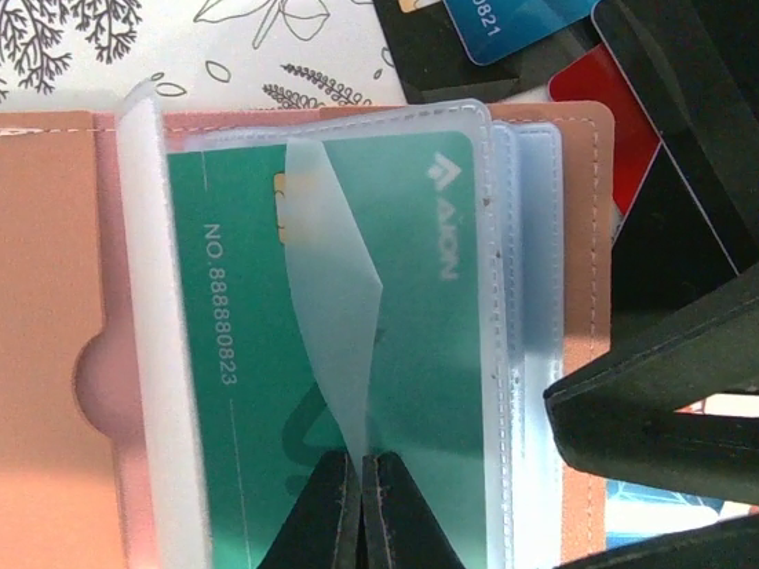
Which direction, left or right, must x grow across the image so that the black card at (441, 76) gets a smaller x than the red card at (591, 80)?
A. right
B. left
A
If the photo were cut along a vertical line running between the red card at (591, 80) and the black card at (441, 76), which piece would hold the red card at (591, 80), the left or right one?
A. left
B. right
B
